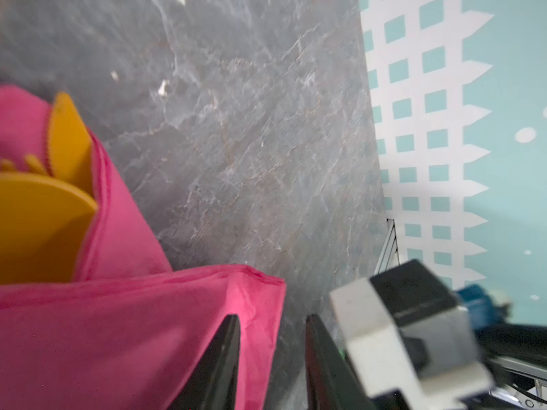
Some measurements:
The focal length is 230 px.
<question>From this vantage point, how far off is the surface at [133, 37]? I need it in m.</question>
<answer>0.10m</answer>
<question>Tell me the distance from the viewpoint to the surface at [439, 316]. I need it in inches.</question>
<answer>3in</answer>
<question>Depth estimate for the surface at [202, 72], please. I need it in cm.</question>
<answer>12cm</answer>
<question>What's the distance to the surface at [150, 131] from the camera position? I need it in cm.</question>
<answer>10cm</answer>
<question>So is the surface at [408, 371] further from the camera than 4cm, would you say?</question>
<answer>yes</answer>
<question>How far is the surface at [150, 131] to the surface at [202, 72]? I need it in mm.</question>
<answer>45mm</answer>
